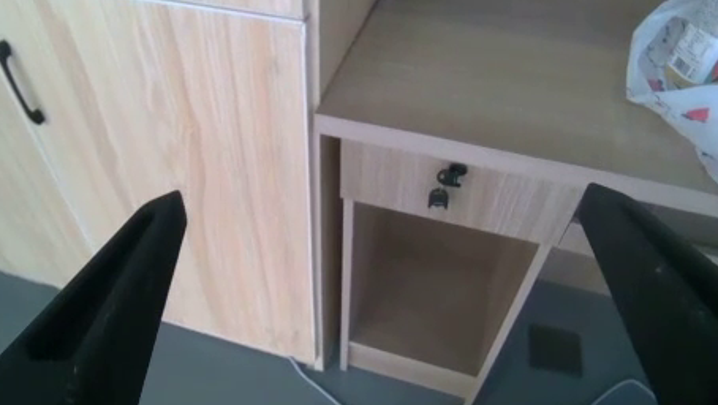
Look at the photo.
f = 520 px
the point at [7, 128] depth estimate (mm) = 700
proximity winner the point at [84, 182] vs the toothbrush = Not found.
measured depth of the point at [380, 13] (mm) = 712
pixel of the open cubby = [435, 290]
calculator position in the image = Calculator not found.
